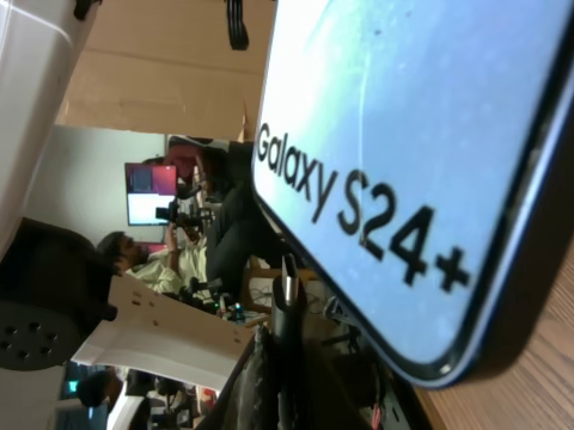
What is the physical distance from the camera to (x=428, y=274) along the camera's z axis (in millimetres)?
39

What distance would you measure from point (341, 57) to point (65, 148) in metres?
3.21

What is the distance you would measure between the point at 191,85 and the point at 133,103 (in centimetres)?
11.1

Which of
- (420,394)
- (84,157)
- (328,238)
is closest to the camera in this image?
(328,238)

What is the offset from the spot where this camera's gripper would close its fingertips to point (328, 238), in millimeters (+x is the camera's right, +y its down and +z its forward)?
(4, -31, -34)

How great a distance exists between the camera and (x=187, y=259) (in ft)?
6.88

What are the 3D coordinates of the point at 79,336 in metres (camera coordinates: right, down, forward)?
(-0.147, 0.086, 0.277)

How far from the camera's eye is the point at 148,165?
250.3cm

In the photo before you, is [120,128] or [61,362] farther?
[120,128]

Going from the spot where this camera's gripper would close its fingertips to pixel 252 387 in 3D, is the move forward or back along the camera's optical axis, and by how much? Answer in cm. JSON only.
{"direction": "back", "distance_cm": 2.8}

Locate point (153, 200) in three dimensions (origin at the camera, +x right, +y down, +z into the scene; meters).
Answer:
(-0.871, -0.098, 2.565)

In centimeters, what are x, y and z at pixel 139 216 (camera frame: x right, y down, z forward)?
(-98.9, 1.2, 263.0)

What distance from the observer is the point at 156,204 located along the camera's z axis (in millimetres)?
2577

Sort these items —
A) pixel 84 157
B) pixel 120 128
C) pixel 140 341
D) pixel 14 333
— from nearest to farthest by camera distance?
pixel 14 333 < pixel 140 341 < pixel 120 128 < pixel 84 157

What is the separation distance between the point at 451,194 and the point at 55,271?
307 mm

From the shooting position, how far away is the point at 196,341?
0.34 metres

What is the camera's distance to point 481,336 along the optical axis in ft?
0.11

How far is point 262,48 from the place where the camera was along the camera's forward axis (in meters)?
0.72

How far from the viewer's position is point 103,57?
661 millimetres

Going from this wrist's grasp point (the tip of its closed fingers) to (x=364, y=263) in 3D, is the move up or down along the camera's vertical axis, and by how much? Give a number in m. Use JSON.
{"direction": "up", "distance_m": 0.028}

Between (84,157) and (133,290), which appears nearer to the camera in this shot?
(133,290)

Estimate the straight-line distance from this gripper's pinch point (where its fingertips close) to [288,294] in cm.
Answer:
1.8

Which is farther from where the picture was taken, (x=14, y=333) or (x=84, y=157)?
(x=84, y=157)

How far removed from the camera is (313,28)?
71 millimetres

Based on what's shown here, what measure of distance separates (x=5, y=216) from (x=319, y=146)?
0.805ft

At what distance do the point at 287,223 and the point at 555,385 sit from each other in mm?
303

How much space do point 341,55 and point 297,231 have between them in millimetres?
31
